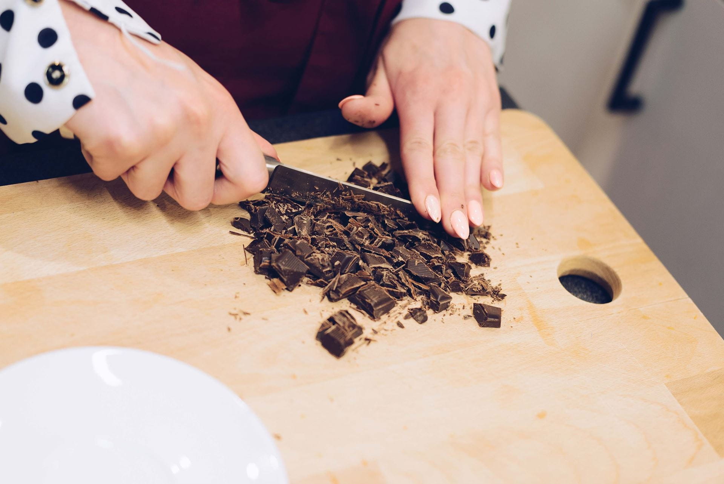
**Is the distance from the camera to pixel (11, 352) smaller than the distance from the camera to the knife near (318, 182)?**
Yes

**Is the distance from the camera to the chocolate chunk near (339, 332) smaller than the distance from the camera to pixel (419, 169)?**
Yes

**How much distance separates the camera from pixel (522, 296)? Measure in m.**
0.595

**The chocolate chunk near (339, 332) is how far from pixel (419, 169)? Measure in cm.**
15.9

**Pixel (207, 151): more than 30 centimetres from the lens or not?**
Yes

